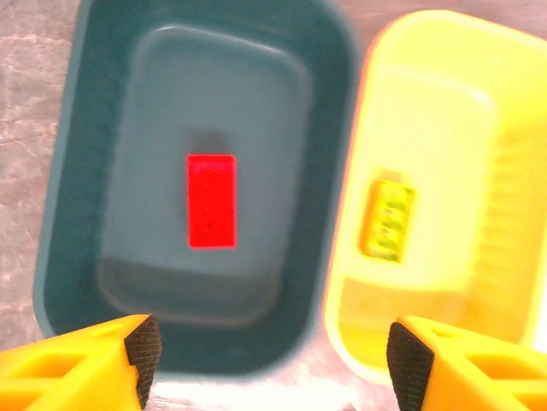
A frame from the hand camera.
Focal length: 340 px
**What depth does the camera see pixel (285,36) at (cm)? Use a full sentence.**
The distance from the camera to pixel (285,36) is 23.7 centimetres.

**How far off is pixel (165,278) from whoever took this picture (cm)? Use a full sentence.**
Measured from the camera, pixel (165,278) is 25.2 centimetres away.

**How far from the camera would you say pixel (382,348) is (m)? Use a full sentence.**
Pixel (382,348) is at a depth of 0.256 metres.

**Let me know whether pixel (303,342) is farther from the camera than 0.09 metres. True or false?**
True

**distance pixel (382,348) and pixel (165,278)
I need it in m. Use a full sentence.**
Measured in 3D, the distance from pixel (382,348) to pixel (165,278) is 0.174 metres.

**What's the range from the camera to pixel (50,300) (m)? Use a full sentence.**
Pixel (50,300) lies at roughly 0.185 metres from the camera.

